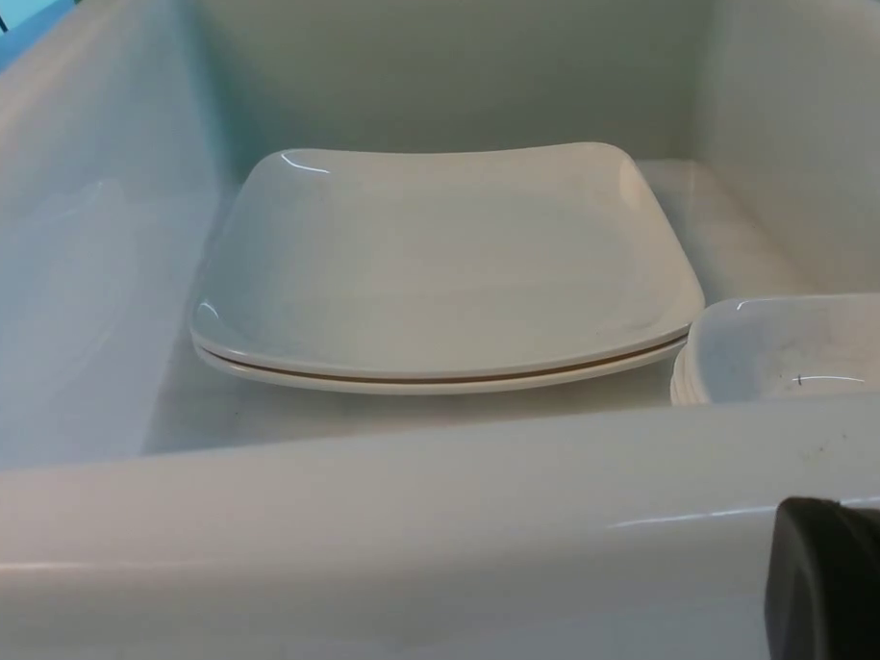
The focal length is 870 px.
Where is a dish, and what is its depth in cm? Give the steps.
Pixel: (469, 264)
Edge pixels: (204, 268), (685, 257)
Apparent size = √((685 − 204)² + (268 − 257)²) = 481 px
Actual size ≈ 24.2 cm
Depth = focal length × actual size / apparent size = 870 × 24.2 / 481 = 43.8 cm
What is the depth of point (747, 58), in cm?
53.0
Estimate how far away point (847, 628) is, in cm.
8.7
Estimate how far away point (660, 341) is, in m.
0.39
